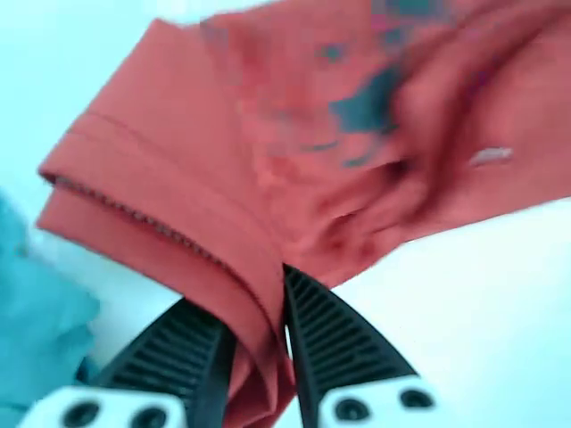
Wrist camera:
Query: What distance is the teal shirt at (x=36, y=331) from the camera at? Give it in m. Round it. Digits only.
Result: 0.21
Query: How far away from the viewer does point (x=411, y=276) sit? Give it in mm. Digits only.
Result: 231
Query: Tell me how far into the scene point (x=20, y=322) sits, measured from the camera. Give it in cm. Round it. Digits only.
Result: 20
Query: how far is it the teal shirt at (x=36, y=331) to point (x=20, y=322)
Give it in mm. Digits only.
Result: 9
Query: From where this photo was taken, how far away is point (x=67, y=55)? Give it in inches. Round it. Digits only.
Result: 7
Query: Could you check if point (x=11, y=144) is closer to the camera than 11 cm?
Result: No.
